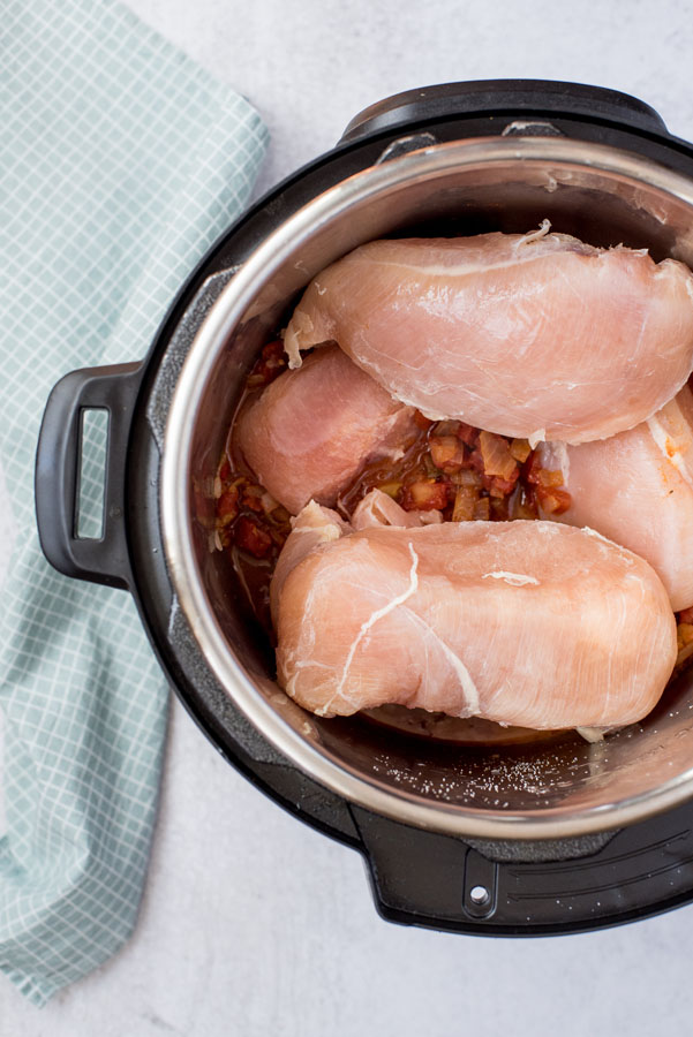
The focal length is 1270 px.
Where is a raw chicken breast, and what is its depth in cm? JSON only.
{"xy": [477, 625], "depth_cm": 47.0}
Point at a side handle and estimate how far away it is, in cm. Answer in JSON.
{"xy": [69, 467], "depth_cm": 46.6}
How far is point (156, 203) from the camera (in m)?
0.566
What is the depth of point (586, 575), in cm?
47.5
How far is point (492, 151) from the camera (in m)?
0.431
